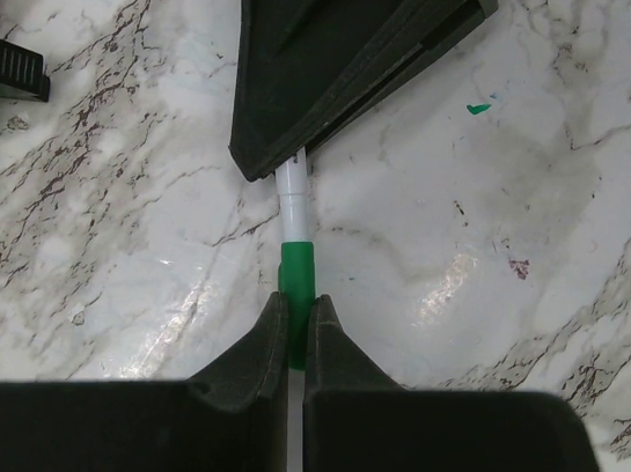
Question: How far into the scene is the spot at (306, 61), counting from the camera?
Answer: 124mm

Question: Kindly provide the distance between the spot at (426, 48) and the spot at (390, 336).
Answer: 94mm

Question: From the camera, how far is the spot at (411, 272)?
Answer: 160mm

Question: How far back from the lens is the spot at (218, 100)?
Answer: 162mm

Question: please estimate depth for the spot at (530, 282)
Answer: 163mm

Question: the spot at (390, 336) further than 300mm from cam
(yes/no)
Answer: no

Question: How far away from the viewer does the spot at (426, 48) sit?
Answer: 135mm

